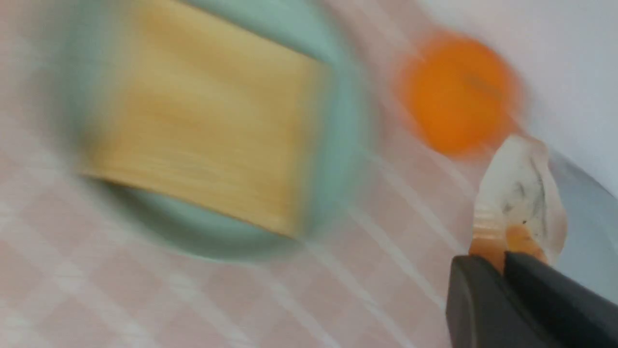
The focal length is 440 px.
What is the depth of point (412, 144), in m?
0.330
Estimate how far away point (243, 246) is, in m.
0.283
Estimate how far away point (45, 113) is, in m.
0.249
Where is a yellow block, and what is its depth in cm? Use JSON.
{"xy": [204, 141], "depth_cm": 27.1}
